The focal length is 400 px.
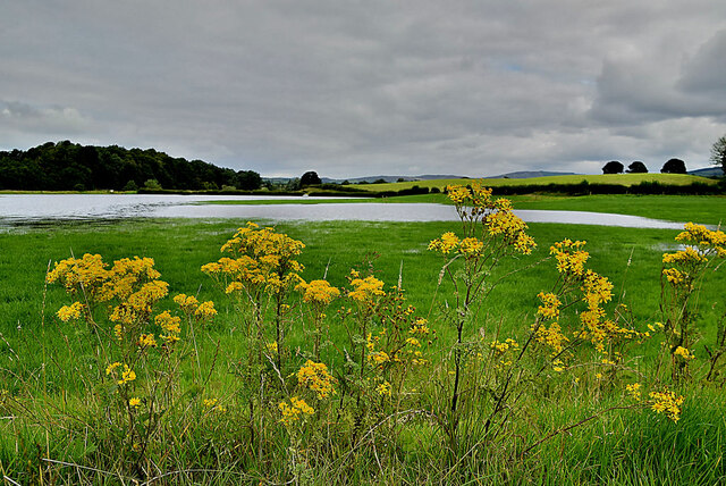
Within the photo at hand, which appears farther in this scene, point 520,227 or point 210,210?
point 210,210

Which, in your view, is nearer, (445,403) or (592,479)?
(592,479)

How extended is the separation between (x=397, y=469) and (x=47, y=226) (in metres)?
30.4

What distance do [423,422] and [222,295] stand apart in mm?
7545

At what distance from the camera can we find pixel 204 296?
32.2 ft

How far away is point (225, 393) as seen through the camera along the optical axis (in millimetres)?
4039

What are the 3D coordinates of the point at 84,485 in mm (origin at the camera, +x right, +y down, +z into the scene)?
(-1873, 1629, 2666)

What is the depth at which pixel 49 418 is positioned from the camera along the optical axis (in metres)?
3.26

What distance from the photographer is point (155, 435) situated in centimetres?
309

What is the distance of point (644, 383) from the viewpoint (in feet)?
15.4

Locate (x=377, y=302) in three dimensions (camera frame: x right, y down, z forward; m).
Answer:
(0.13, 0.54, 3.62)

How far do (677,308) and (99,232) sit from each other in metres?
25.6

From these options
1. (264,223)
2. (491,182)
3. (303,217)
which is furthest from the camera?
(491,182)

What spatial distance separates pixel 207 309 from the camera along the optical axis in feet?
11.3

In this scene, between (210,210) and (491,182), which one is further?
(491,182)

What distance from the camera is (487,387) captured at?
2832 mm

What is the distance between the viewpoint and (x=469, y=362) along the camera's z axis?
13.2 ft

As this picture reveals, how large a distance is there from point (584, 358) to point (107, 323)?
8583 mm

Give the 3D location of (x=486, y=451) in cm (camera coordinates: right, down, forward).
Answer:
(95, 161, 306)

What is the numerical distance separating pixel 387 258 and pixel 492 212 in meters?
13.0

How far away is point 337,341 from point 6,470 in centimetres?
479

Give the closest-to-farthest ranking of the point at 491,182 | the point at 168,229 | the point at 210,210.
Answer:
the point at 168,229, the point at 210,210, the point at 491,182

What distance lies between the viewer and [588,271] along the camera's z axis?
2.88m
